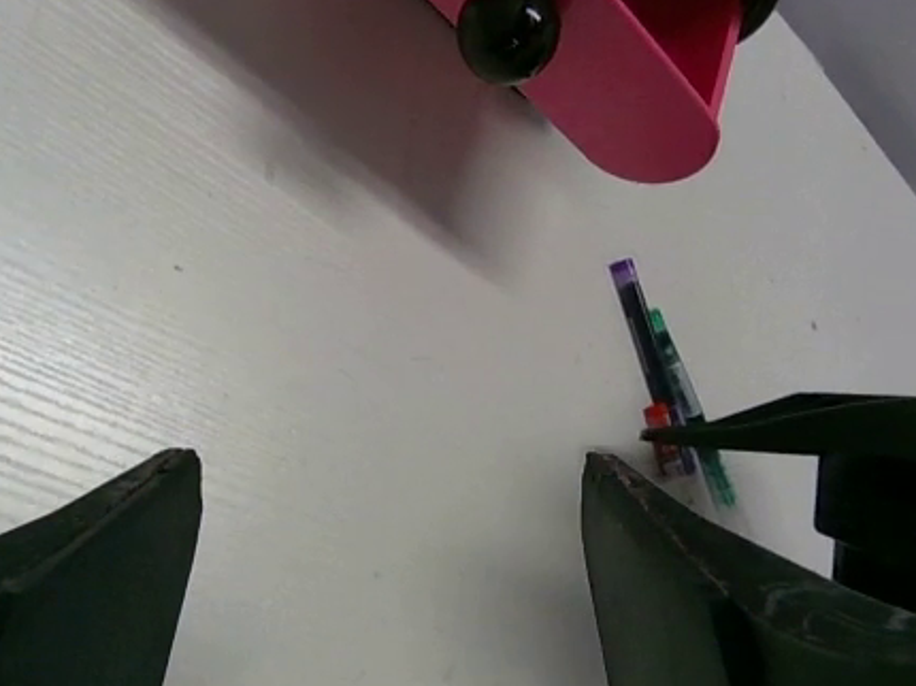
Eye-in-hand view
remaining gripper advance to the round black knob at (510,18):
14.8 centimetres
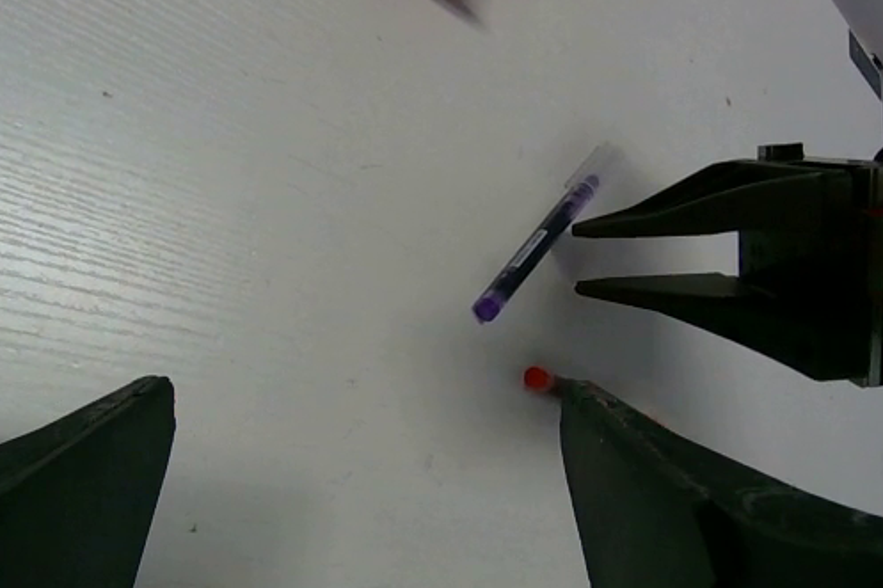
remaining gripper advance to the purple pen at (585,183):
20.4 centimetres
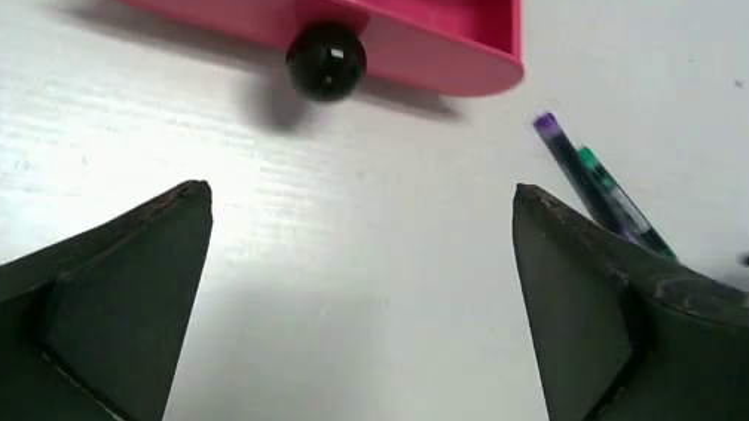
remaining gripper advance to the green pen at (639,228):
8.3 centimetres
